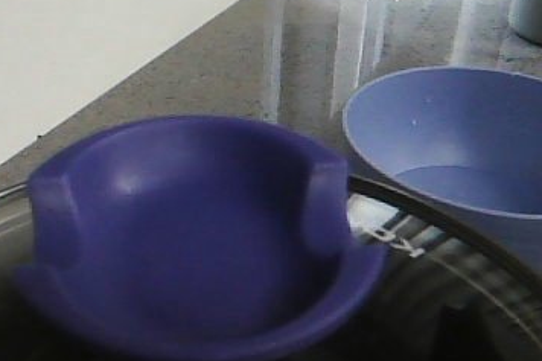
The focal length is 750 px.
Measured at the fingertips, my distance to the lid knob is 0.022 meters.
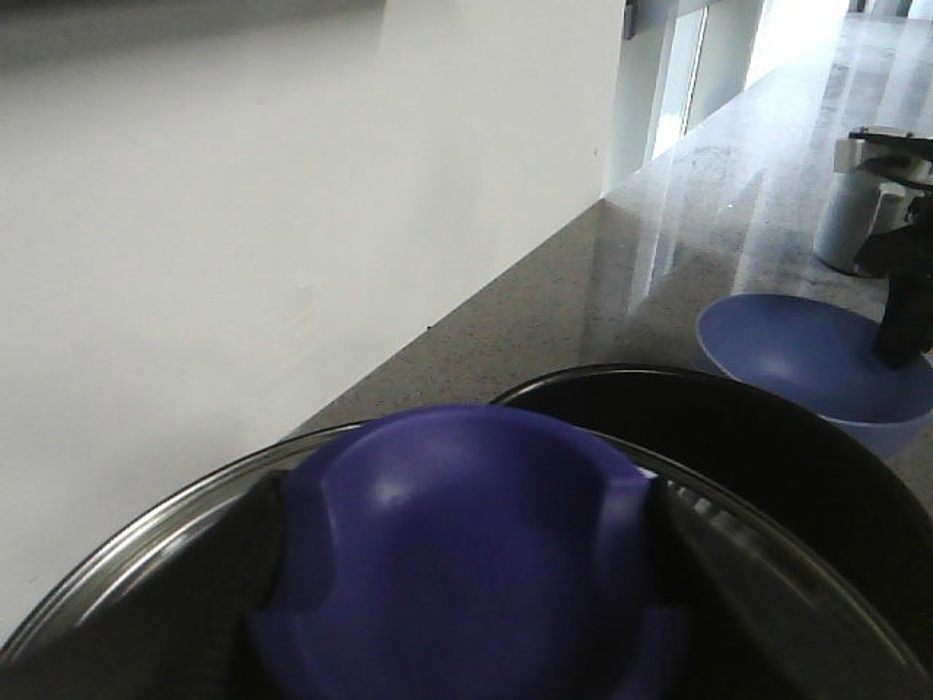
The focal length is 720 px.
Measured at the fingertips, my distance to the blue lid knob at (459,562) is 0.020 meters.
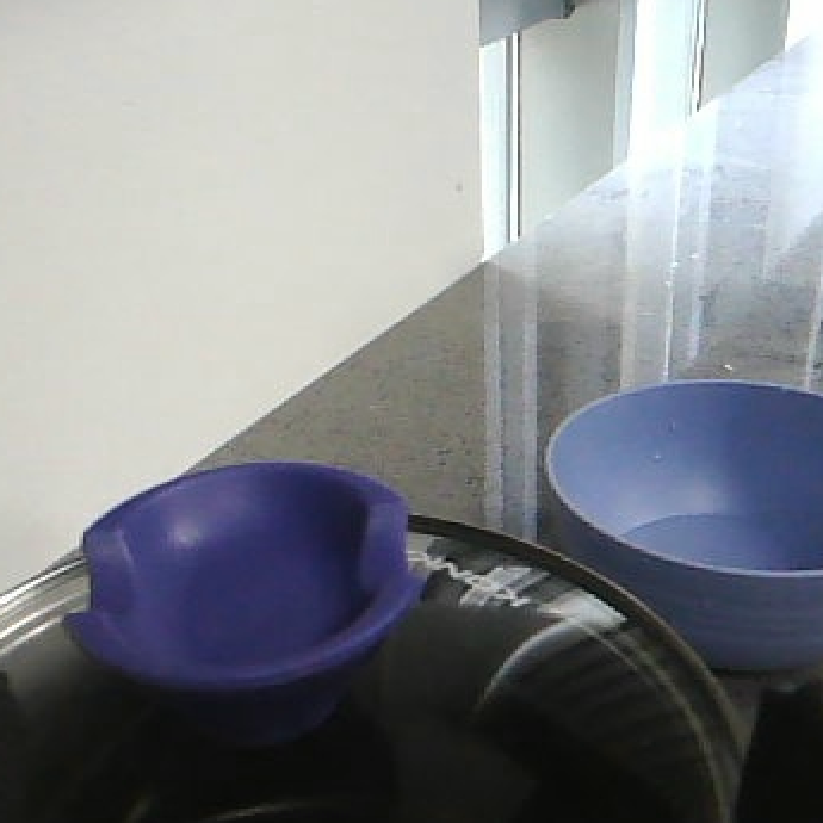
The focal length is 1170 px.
Measured at the fingertips, my distance to the blue cup-shaped knob is 0.089 meters.
